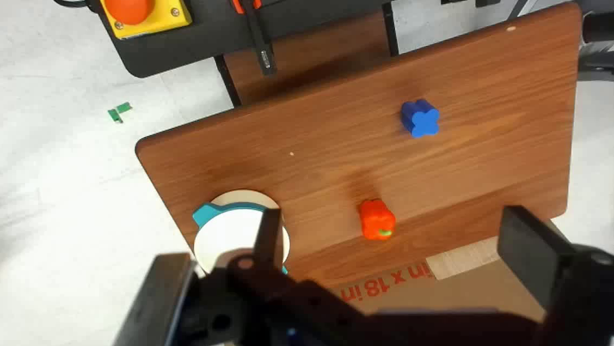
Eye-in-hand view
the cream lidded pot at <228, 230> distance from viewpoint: 529 millimetres
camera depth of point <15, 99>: 1152 millimetres
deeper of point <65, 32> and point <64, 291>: point <64, 291>
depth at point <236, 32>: 471 millimetres
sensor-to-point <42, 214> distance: 1330 millimetres
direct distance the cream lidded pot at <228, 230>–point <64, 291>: 1291 millimetres
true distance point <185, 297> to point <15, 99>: 1328 millimetres
